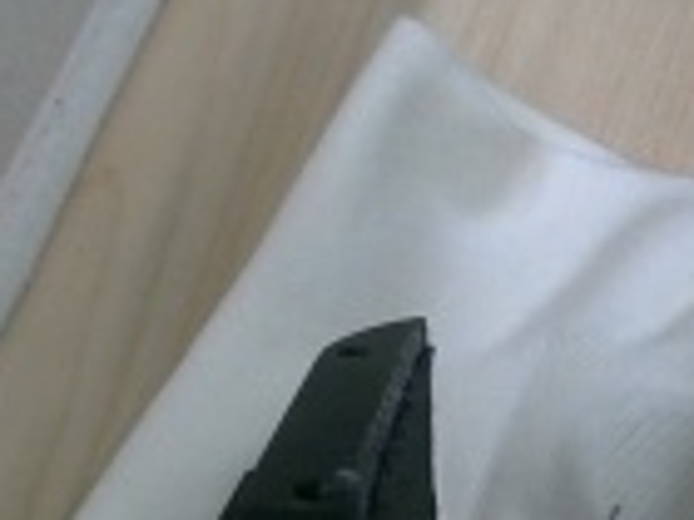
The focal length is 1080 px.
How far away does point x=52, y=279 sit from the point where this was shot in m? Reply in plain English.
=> Seen from the camera, point x=52, y=279 lies at a depth of 0.166 meters.
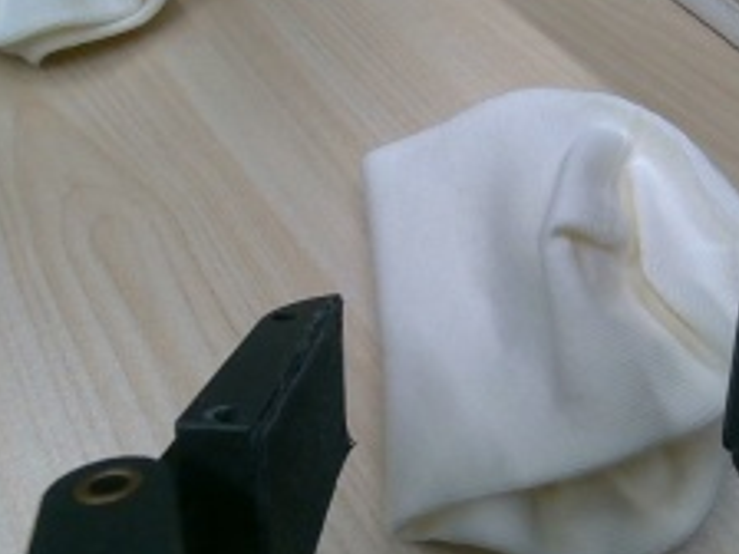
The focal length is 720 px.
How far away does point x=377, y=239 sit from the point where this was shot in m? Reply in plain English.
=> Seen from the camera, point x=377, y=239 lies at a depth of 0.157 meters.
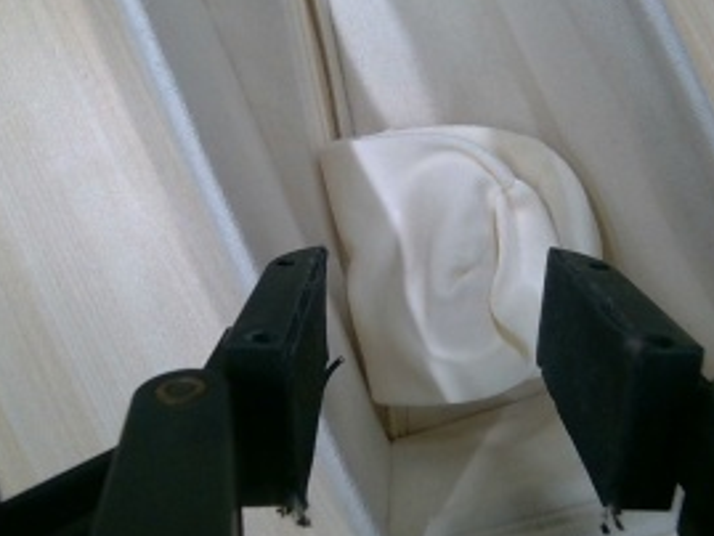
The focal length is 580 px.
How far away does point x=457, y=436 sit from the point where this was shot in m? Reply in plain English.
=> Seen from the camera, point x=457, y=436 lies at a depth of 0.185 meters.
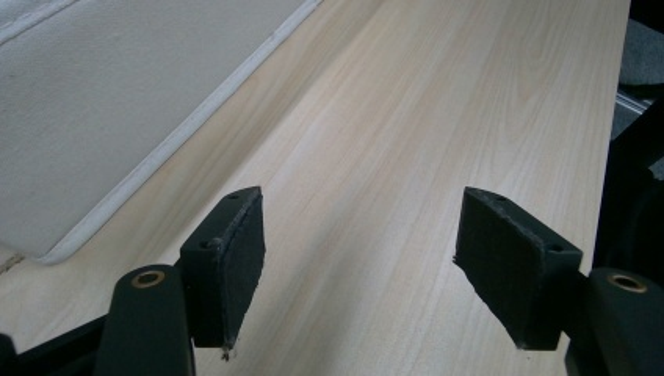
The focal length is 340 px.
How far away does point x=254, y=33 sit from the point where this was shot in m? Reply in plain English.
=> Seen from the camera, point x=254, y=33 lies at a depth of 0.208 meters.
